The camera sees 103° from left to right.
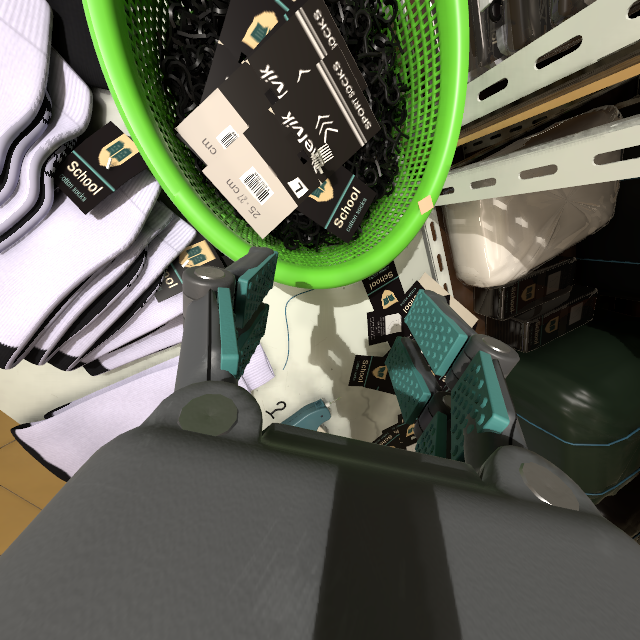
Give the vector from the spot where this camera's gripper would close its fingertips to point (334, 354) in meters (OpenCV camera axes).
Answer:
(0.012, 0.047, 0.229)

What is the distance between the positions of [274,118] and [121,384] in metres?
0.302

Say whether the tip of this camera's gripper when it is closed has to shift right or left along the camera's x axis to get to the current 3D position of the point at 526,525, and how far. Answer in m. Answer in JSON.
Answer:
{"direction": "right", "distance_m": 0.018}

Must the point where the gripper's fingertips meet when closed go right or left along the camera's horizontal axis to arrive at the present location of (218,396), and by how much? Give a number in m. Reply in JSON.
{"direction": "left", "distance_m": 0.025}

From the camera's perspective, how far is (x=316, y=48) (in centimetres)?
18.7

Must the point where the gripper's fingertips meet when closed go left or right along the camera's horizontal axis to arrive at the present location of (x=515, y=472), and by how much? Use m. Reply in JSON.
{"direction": "right", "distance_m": 0.024}

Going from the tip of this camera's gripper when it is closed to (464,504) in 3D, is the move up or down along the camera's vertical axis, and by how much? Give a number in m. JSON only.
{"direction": "down", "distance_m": 0.023}

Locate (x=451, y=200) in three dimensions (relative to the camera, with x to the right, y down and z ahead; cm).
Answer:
(14.4, -13.1, 27.6)

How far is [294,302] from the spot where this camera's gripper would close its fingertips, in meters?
0.193

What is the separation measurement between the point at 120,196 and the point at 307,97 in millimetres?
166

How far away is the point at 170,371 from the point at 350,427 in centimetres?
27.9

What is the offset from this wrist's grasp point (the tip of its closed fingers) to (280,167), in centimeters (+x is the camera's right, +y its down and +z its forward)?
(-4.1, -12.6, 7.5)

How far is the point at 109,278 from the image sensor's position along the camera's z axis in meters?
0.203

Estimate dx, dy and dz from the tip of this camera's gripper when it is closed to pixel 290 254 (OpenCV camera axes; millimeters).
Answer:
(-36, -63, 104)

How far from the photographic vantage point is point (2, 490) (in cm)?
96.2

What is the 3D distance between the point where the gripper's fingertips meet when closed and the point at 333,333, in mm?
219

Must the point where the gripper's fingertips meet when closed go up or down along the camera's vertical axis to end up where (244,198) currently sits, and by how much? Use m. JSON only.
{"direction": "up", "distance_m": 0.100}

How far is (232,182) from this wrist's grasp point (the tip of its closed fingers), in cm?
15.1

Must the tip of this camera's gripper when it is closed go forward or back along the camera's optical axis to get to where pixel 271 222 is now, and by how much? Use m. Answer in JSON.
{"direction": "forward", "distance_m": 0.086}

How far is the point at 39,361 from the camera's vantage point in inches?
8.10
